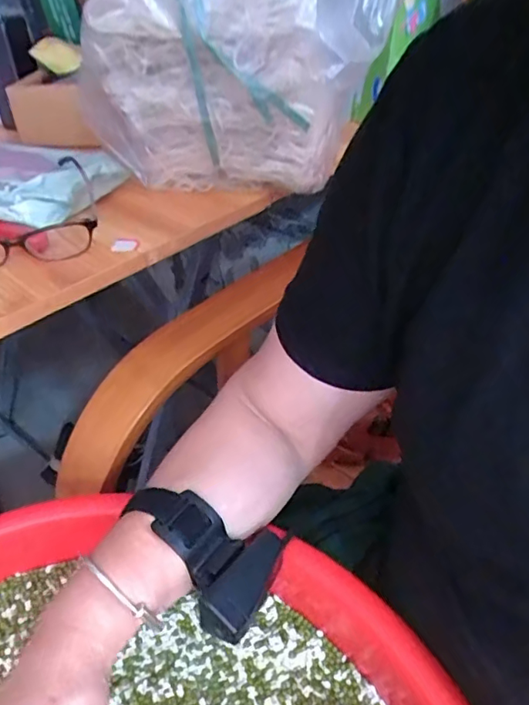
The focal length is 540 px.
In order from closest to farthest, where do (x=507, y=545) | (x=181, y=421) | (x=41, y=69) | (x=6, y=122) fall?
(x=507, y=545)
(x=181, y=421)
(x=41, y=69)
(x=6, y=122)

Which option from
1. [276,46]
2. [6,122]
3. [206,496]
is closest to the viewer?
[206,496]

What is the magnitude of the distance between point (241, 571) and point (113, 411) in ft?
0.797

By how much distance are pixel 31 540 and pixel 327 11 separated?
509mm

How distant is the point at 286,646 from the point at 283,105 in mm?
463

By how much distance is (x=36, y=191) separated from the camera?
51.6cm

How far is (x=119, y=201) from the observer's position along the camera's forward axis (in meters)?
0.573

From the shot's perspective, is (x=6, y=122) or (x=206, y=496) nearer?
(x=206, y=496)

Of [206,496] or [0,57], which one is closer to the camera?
[206,496]

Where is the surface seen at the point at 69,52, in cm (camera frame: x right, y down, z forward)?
(-27.7, -41.9, 78.7)

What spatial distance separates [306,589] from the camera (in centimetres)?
39.8

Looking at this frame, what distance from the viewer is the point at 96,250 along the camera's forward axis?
476mm

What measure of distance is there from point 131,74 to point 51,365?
2.996ft

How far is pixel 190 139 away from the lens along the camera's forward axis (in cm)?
56.4

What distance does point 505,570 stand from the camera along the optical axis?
0.753ft

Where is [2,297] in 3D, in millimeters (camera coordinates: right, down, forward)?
(-210, -44, 427)

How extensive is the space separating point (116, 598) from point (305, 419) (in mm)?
167

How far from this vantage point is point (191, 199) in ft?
1.883

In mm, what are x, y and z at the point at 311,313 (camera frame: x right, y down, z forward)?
(28, -22, 335)

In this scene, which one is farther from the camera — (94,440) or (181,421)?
(181,421)

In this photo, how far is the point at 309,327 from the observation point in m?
0.337

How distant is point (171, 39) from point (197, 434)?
0.356 meters

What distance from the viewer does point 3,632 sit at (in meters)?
0.388
